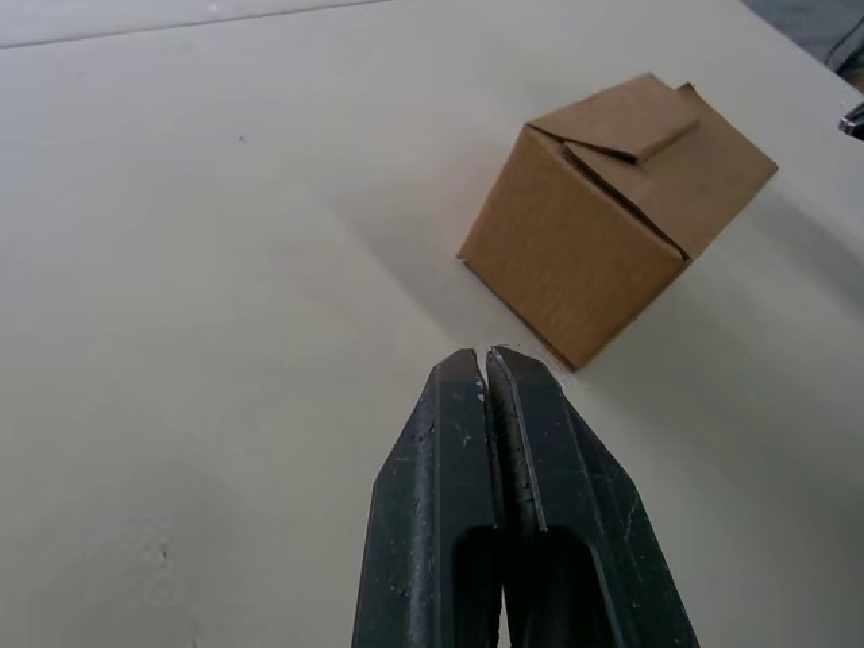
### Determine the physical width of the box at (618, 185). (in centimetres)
My estimate is 6.3 cm.

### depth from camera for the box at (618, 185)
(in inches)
I'd say 6.1 in.

